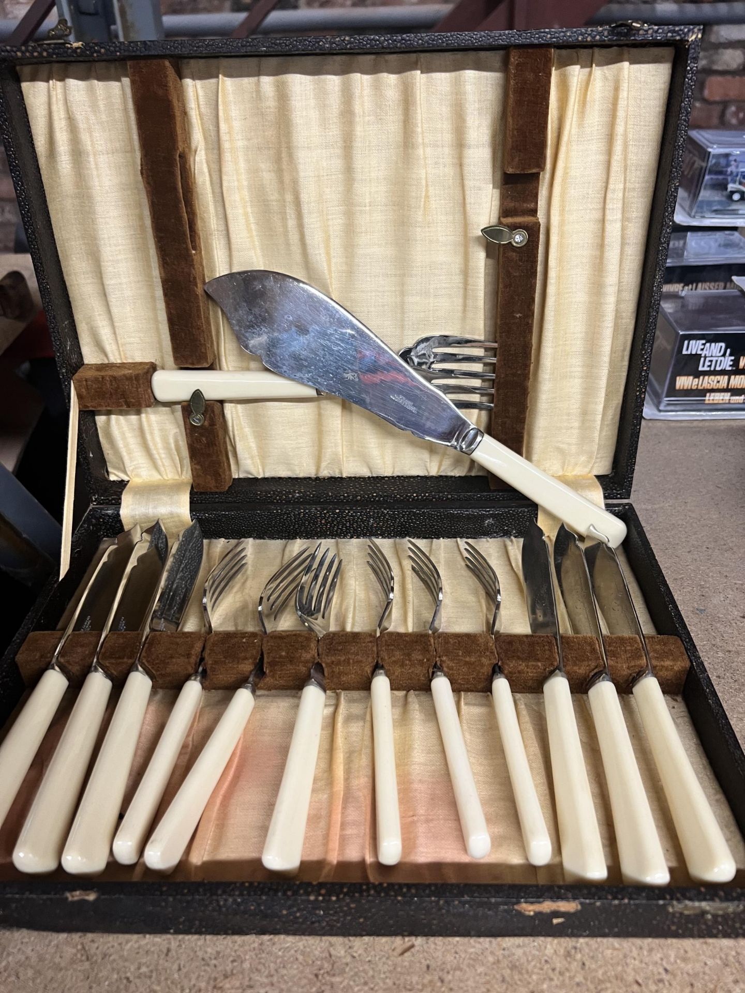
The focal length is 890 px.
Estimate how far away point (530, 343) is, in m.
0.51
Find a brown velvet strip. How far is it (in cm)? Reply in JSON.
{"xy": [359, 657], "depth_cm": 44.9}
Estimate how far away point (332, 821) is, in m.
0.40
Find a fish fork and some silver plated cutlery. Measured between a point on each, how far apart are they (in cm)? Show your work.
Fish fork: at (306, 722), depth: about 41.9 cm
Silver plated cutlery: at (610, 727), depth: about 41.3 cm
Difference across the image: about 14.2 cm
Depth difference = 41.9 - 41.3 = 0.6 cm
Total distance = sqrt(difference across the image^2 + depth difference^2) = sqrt(14.2^2 + 0.6^2) = 14.2 cm
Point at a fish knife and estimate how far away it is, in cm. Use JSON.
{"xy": [377, 382], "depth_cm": 50.4}
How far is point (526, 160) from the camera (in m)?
0.46
